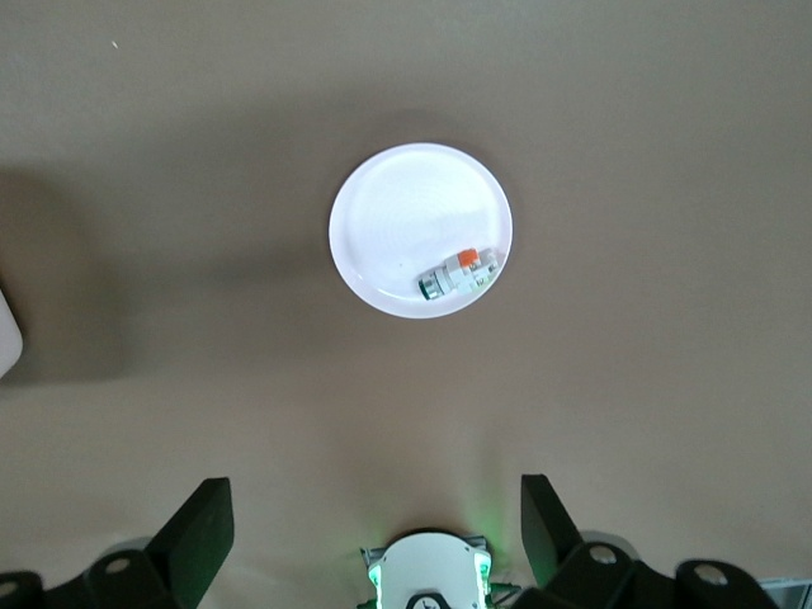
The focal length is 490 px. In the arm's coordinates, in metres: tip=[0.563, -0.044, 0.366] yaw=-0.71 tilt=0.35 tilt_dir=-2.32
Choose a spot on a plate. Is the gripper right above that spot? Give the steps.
Plate: pixel (393, 222)
Where the gripper would land: (397, 202)
Offset right in the image ≈ -0.005 m
Offset up in the image ≈ -0.022 m
Image right, in the arm's axes = (cos(yaw), sin(yaw)) = (cos(-0.71), sin(-0.71)) = (0.758, -0.652)
Image up, in the arm's axes = (-sin(yaw), cos(yaw)) = (0.652, 0.758)
Move = offset right × image right + offset up × image up = -0.005 × (0.758, -0.652) + (-0.022) × (0.652, 0.758) = (-0.018, -0.013) m
Goal = tip + move = (0.563, -0.044) + (-0.018, -0.013) = (0.545, -0.057) m
Distance to move = √((-0.018)² + (-0.013)²) = 0.022 m
Lined up (within 0.02 m)? 0.022 ≥ 0.02, so no
